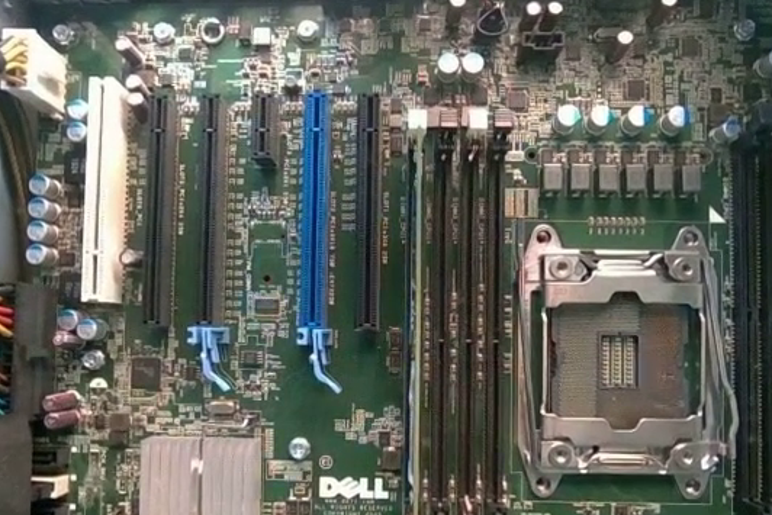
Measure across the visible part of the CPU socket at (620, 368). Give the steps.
Physical size ≈ 8.3 cm
Endpoints: (620, 473), (622, 251)
Size in the image = √((622 − 620)² + (473 − 251)²) = 222 px
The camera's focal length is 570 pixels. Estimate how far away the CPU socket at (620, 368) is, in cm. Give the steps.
Depth = focal length × physical size ÷ size in the image = 570 × 8.3 ÷ 222 = 21.3 cm
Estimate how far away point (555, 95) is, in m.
0.222
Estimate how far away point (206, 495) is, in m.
0.211
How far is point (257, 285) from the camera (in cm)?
22.4
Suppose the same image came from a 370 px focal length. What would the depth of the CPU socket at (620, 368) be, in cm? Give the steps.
Depth = focal length × physical size ÷ size in the image = 370 × 8.3 ÷ 222 = 13.8 cm
